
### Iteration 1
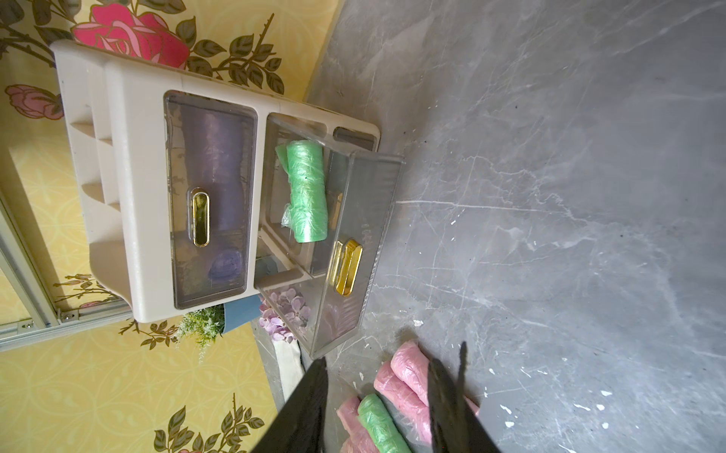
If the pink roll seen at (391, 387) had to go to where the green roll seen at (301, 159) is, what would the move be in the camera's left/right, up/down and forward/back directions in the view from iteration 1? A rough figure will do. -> Left: 0.10 m / up: 0.26 m / back: 0.06 m.

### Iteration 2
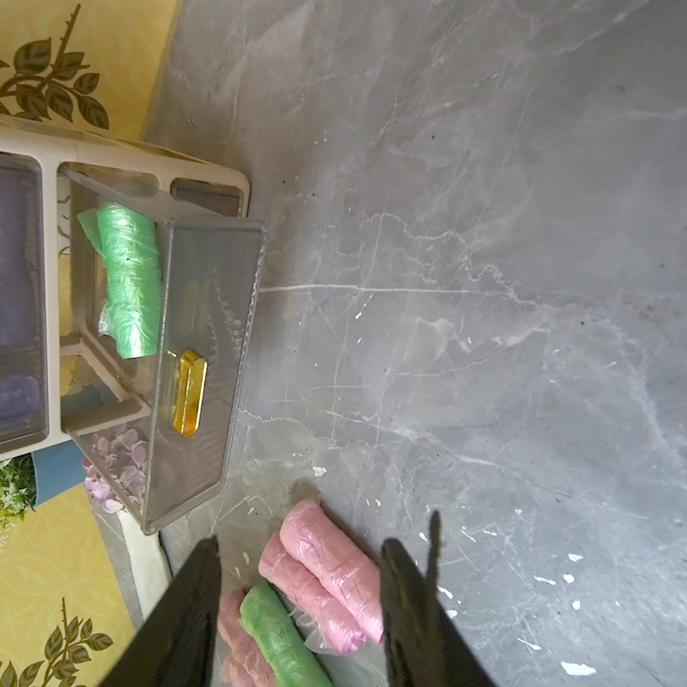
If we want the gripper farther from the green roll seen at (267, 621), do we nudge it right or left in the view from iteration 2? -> Right.
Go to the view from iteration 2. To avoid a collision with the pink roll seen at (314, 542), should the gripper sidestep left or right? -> Left.
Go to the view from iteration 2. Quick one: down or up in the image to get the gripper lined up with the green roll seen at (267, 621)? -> Down.
